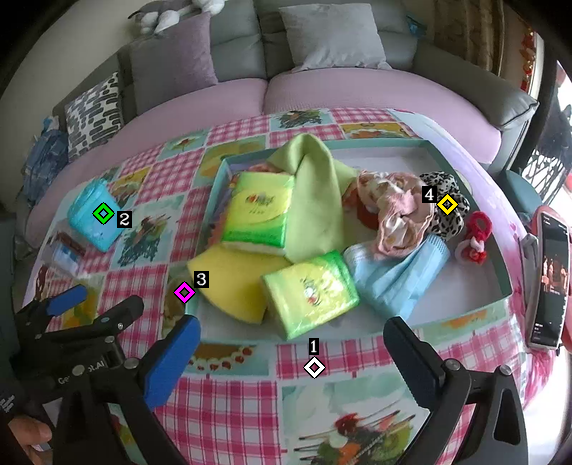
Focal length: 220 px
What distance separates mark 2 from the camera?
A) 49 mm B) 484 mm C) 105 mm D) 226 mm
D
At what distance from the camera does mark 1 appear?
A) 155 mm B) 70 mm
A
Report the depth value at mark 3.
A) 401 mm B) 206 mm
B
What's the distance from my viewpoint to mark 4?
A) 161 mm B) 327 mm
A
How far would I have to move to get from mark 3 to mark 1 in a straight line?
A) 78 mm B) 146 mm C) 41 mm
B
